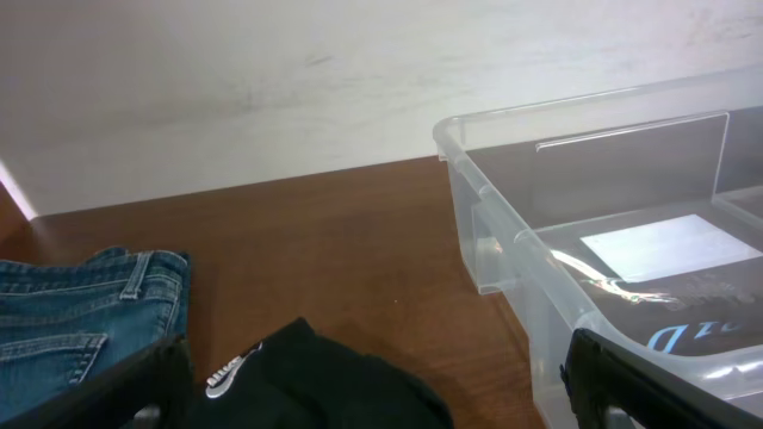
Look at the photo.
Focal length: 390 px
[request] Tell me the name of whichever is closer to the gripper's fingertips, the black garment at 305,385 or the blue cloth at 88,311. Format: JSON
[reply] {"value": "black garment"}
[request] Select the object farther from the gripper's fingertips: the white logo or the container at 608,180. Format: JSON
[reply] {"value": "container"}
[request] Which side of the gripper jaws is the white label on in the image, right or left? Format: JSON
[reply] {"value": "right"}
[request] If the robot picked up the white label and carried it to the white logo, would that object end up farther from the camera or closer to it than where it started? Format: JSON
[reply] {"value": "closer"}
